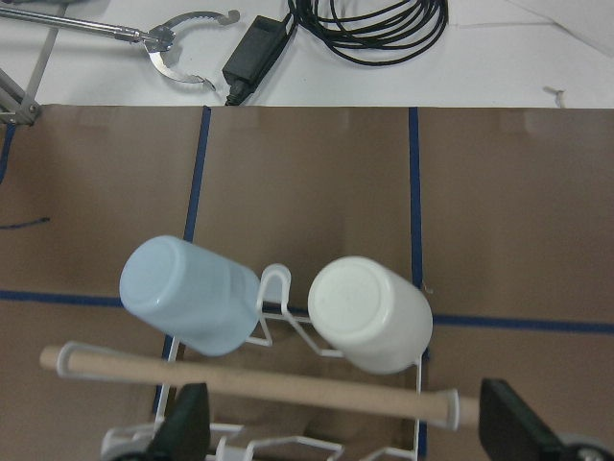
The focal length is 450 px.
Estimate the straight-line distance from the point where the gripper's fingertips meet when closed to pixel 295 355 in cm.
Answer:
26.8

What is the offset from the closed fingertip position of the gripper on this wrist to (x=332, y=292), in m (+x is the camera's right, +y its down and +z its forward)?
(0.003, -0.019, 0.122)

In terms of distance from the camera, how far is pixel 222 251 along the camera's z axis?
463 millimetres

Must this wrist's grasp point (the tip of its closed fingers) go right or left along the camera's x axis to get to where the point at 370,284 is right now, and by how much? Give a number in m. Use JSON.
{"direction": "right", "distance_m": 0.027}

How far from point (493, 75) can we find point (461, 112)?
15.2cm

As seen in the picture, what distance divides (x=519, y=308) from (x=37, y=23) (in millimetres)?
758

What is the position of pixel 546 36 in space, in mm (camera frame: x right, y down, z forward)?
(325, -266, 608)

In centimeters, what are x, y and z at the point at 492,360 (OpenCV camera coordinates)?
(16.5, 11.7, 40.1)

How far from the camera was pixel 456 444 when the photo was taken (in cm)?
38.2

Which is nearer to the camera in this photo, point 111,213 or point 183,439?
point 183,439

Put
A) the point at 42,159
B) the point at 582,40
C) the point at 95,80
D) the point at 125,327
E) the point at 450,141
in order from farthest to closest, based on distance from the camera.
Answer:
the point at 95,80 > the point at 582,40 > the point at 42,159 > the point at 450,141 > the point at 125,327

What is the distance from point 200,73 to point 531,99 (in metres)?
0.451

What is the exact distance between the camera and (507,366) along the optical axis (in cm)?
39.8

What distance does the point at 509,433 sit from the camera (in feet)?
0.406

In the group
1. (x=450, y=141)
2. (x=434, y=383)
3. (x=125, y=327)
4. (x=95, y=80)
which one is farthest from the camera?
(x=95, y=80)

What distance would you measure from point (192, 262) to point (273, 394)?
0.103 meters

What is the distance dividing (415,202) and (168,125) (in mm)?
297

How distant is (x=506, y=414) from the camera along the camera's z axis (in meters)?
0.126

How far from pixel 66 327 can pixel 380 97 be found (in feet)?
1.523

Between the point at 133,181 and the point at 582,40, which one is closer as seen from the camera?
the point at 133,181

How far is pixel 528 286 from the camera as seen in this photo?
42.1cm

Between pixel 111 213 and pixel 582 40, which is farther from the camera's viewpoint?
pixel 582 40

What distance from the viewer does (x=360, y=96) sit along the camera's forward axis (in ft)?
1.981

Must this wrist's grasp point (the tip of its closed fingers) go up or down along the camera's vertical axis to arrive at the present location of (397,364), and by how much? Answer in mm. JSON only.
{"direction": "down", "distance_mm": 36}

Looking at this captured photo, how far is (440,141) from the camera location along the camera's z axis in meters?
0.481

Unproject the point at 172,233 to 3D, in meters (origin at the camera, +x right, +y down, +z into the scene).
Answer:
(-0.145, 0.004, 0.475)

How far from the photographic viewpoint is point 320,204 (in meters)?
0.470
